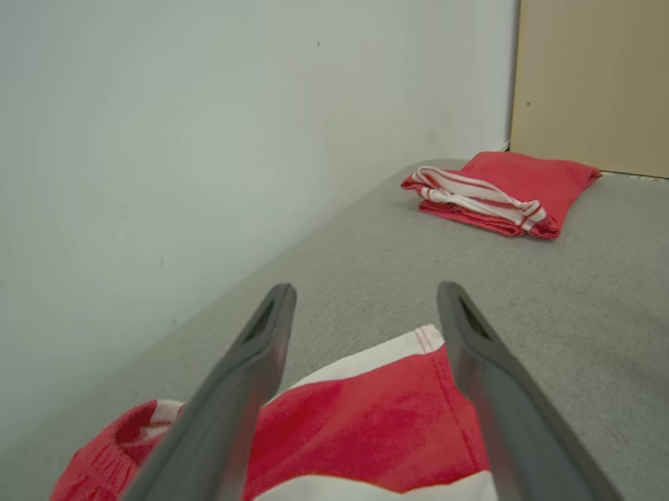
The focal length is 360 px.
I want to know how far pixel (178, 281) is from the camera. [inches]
Maybe 21 inches.
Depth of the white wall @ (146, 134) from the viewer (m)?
The camera is 0.46 metres from the white wall @ (146, 134).
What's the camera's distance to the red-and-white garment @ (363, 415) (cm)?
It's about 21 centimetres away.
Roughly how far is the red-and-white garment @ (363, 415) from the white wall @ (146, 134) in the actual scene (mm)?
Straight line: 429 millimetres.
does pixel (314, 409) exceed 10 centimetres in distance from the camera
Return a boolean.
true
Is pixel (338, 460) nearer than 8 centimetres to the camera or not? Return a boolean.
false
